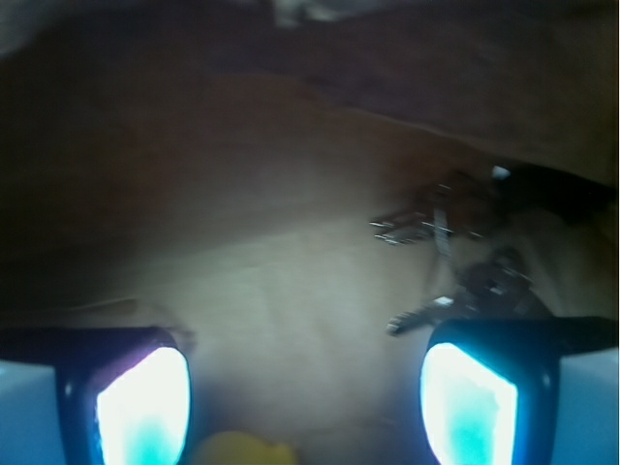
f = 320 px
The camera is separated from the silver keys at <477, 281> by 12 cm.
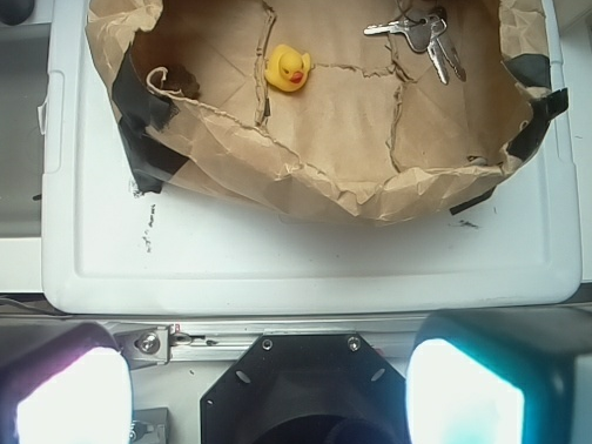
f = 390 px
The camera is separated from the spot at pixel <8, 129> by 35 cm.
